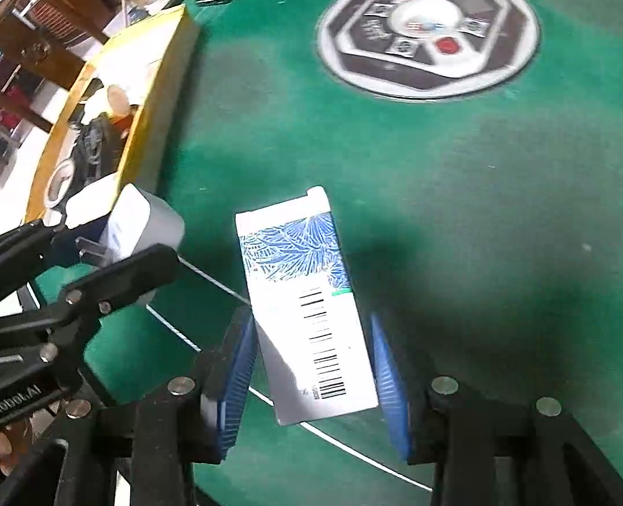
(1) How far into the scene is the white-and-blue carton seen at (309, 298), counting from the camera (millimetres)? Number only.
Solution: 114
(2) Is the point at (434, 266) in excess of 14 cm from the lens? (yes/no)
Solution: yes
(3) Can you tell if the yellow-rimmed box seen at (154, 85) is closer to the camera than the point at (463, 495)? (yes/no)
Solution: no
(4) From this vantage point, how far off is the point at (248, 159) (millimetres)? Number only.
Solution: 254
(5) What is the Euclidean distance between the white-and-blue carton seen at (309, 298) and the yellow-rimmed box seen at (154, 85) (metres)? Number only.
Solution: 0.261
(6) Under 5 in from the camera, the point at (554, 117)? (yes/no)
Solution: no
